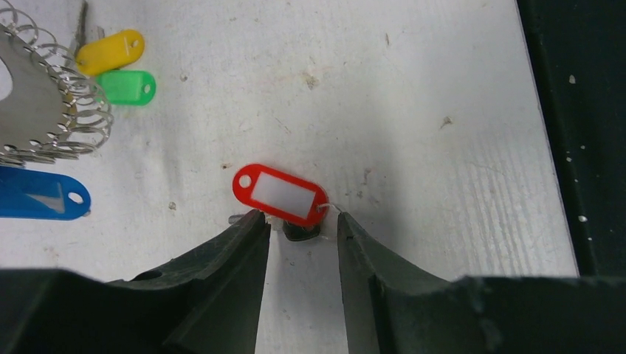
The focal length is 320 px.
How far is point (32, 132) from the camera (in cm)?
13.9
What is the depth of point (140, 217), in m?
0.196
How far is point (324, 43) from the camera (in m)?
0.166
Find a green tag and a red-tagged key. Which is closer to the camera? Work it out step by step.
Green tag: pixel (129, 85), depth ~ 19.8 cm
Red-tagged key: pixel (288, 197), depth ~ 16.5 cm
Comparison: 16.5 < 19.8
Closer to the camera: red-tagged key
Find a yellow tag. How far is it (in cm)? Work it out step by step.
Position in the image: (116, 51)
Endpoints: (105, 38), (116, 68)
Span in pixels = sqrt((116 - 105)**2 + (68 - 38)**2) = 32 px
Actual span ~ 2.1 cm
Distance from the camera = focal length * actual span / span in pixels = 320 * 2.1 / 32 = 21.0 cm
